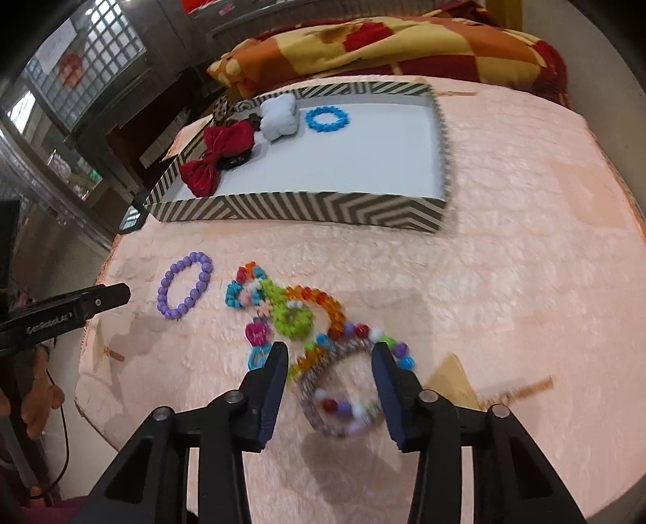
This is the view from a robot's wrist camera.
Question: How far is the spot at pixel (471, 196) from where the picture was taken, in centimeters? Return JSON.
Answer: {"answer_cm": 18.0}

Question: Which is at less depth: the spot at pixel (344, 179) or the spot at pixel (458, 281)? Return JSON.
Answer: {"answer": "spot at pixel (458, 281)"}

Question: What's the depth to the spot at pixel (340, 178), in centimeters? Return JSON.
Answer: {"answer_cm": 21.7}

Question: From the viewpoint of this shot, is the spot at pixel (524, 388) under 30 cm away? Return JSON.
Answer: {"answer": true}

